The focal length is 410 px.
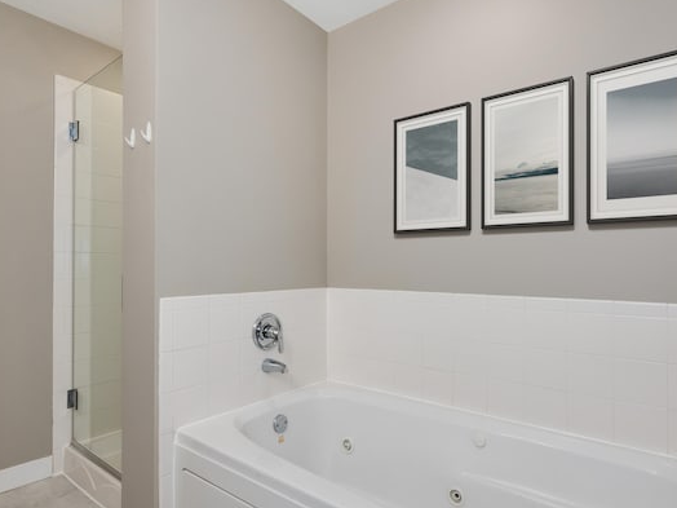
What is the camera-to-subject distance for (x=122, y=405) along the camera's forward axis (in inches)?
68.9

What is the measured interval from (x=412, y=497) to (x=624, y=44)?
196cm

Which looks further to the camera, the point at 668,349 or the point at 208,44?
the point at 208,44

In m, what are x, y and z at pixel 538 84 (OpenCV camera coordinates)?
(0.82, -0.69, 1.64)

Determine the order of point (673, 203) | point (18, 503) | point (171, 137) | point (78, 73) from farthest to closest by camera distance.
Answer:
point (78, 73) > point (18, 503) > point (171, 137) > point (673, 203)

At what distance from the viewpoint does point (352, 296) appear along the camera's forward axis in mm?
2259

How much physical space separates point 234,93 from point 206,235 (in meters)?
0.67

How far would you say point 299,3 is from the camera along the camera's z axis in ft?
7.09

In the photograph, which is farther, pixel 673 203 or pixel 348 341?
pixel 348 341

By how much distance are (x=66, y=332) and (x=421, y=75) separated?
240cm

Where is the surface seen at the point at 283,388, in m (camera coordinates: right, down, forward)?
(-0.27, 0.68, 2.07)

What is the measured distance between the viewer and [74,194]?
2432 mm

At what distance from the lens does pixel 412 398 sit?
1.98 metres

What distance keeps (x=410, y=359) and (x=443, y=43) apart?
1.53 metres

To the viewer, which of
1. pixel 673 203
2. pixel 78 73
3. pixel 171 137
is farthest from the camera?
pixel 78 73

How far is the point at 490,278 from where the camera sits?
177 cm

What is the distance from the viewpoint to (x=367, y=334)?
7.16 ft

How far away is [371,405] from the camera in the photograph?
6.39ft

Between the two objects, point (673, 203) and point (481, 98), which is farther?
point (481, 98)

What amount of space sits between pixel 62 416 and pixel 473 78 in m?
2.81

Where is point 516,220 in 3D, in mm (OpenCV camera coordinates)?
(751, -141, 1692)

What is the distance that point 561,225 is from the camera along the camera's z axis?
1584 mm

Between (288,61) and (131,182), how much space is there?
1.03m
